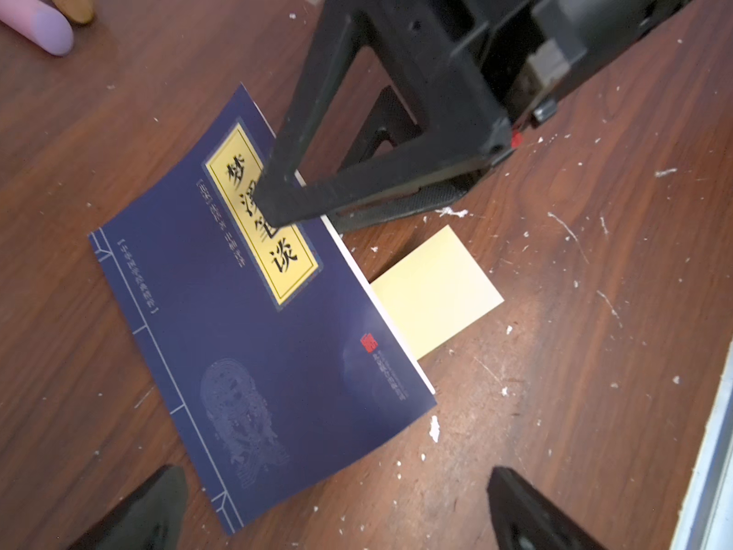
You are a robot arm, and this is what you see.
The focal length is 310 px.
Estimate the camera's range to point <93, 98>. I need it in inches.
approx. 8.1 in
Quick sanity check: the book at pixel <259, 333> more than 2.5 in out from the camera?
yes
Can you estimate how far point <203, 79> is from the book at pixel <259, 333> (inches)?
approx. 7.4 in
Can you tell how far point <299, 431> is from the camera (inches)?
approx. 5.8 in
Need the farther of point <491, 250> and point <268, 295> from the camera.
point <491, 250>
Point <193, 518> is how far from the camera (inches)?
approx. 2.7 in
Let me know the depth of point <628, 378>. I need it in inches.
approx. 8.1 in
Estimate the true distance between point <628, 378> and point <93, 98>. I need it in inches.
approx. 15.7 in
